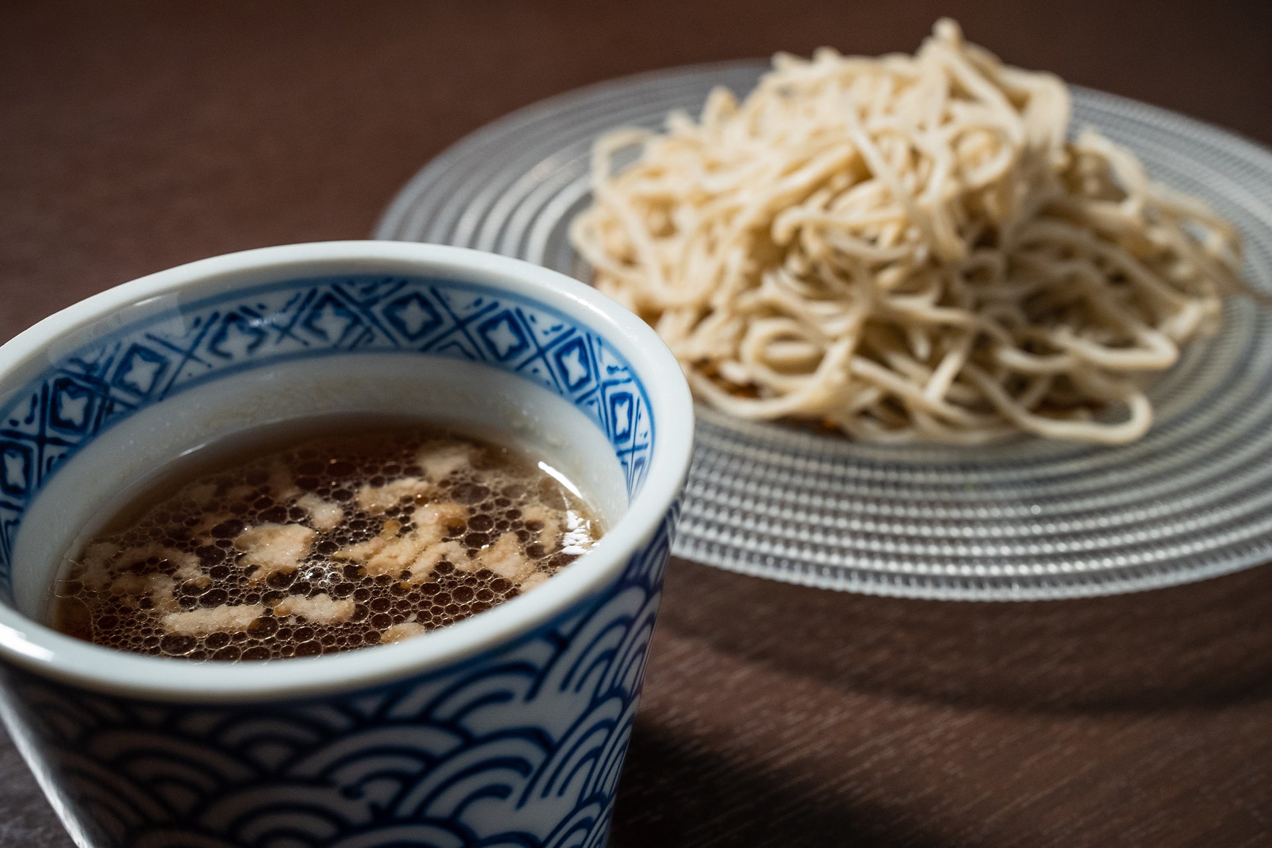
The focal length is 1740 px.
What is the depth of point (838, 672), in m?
0.292
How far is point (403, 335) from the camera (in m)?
0.253
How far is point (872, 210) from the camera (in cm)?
38.7
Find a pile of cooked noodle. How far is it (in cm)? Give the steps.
Pixel: (906, 250)
Edges: (575, 219), (1237, 290)
Size in pixels = √((1237 - 575)² + (290 - 219)²) = 666 px
Actual size ≈ 15.0 cm
Distance from the camera = focal length × actual size / size in pixels = 1740 × 15.0 / 666 = 39.2 cm
